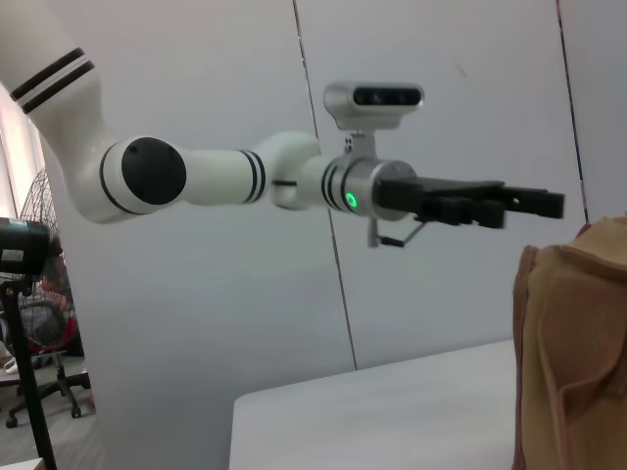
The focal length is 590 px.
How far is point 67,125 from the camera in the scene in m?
0.496

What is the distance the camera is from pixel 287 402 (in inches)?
31.53

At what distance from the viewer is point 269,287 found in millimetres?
892

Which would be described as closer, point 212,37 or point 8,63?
point 8,63

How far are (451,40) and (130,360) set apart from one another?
2.213 feet

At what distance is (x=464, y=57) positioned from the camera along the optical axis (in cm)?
90.7

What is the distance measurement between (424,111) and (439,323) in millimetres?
329

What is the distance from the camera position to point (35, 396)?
1.548 m

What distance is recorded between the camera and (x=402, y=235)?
91.4 centimetres

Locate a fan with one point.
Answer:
[30,323]

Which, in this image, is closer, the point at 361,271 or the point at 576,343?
the point at 576,343

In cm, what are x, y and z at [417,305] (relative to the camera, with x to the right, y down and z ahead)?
(15.2, 10.7, 92.1)

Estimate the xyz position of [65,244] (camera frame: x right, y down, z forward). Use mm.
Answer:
(-365, 11, 855)

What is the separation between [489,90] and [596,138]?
0.174 m

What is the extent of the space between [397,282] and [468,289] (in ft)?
0.375

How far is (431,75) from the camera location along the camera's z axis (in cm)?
90.2

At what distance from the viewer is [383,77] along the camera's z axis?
89.3 cm

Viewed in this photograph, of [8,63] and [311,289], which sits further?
[311,289]
